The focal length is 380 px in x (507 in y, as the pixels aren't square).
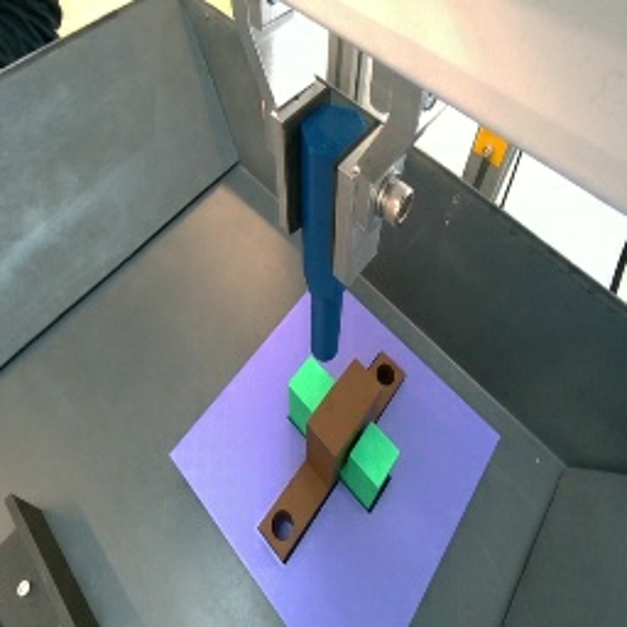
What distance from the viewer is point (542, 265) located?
1.190ft

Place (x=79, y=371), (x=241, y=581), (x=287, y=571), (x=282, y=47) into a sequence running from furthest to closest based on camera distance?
(x=79, y=371) > (x=241, y=581) > (x=287, y=571) > (x=282, y=47)

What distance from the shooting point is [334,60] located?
0.586m

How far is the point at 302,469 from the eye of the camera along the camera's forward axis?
1.152 ft

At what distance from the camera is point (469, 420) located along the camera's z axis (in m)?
0.383

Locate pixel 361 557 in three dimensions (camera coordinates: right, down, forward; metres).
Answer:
(0.048, 0.159, 0.331)

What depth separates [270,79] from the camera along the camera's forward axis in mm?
121

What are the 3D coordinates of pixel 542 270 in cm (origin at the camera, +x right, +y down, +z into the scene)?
(22.7, -3.1, 36.5)

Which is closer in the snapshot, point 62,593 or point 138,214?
point 62,593

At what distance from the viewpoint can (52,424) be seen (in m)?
0.429

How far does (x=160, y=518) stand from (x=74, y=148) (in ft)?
1.191

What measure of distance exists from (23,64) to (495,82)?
1.896ft

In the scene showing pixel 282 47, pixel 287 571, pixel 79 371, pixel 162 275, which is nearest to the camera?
pixel 282 47

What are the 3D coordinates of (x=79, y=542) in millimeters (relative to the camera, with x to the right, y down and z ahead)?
(-228, 173, 380)

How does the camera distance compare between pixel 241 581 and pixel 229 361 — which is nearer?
pixel 241 581

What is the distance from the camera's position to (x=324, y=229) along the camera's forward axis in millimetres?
142

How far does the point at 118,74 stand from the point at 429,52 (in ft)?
1.852

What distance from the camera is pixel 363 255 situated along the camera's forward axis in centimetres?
14.2

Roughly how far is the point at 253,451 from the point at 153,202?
325mm

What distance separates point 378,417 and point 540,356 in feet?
0.592

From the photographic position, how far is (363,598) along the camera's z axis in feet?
1.041

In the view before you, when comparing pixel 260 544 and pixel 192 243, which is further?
pixel 192 243

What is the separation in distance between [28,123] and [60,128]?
32mm
